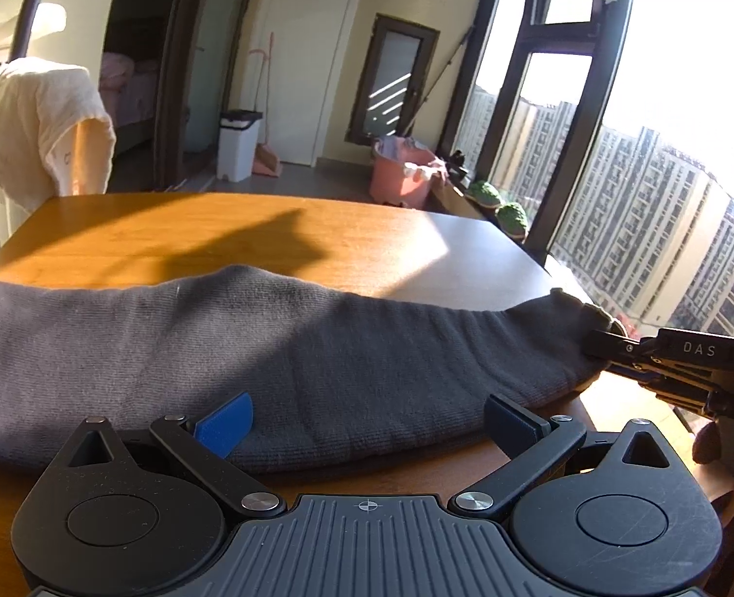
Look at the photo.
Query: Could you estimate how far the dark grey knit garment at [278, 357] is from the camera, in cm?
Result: Roughly 18.7 cm
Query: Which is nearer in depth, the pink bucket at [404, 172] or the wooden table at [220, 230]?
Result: The wooden table
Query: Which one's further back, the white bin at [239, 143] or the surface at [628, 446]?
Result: The white bin at [239, 143]
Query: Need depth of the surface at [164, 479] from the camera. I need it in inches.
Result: Roughly 2.4 in
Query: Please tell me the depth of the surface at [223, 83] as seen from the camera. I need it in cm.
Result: Roughly 195.5 cm
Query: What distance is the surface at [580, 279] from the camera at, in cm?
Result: Roughly 121.3 cm
